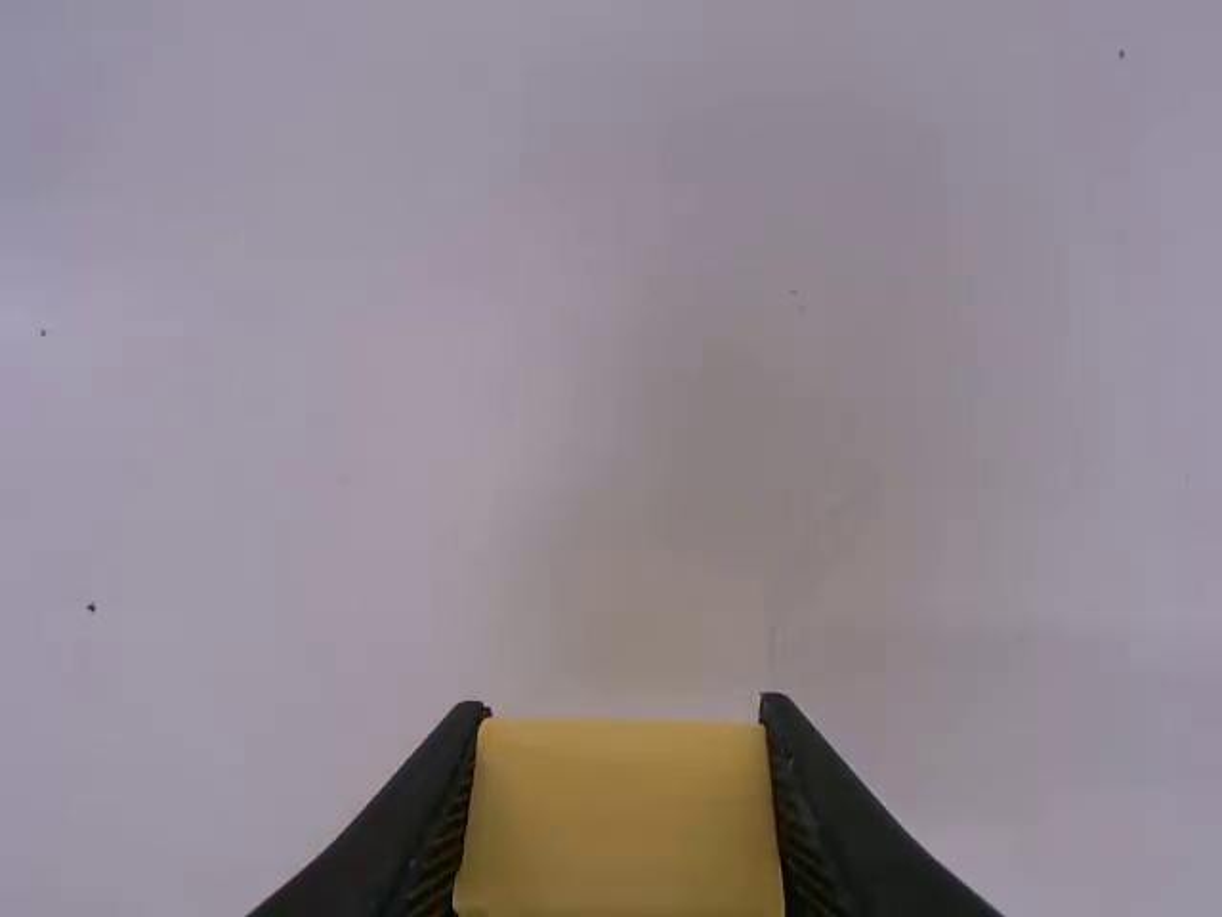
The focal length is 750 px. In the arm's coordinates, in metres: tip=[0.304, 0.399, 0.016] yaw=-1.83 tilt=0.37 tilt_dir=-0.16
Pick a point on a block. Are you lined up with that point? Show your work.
Block: pixel (623, 822)
Spot straight below the gripper: (618, 741)
Offset right in the image ≈ 0.002 m
Offset up in the image ≈ 0.001 m
Image right, in the arm's axes = (cos(yaw), sin(yaw)) = (cos(-1.83), sin(-1.83)) = (-0.256, -0.967)
Image up, in the arm's axes = (-sin(yaw), cos(yaw)) = (0.967, -0.256)
Move = offset right * image right + offset up * image up = 0.002 * (-0.256, -0.967) + 0.001 * (0.967, -0.256) = (0.000, -0.002) m
Target = tip + move = (0.304, 0.399) + (0.000, -0.002) = (0.304, 0.397) m
Length of the move = sqrt(0.000^2 + (-0.002)^2) = 0.002 m
Lined up (within 0.02 m)? 0.002 < 0.02, so yes
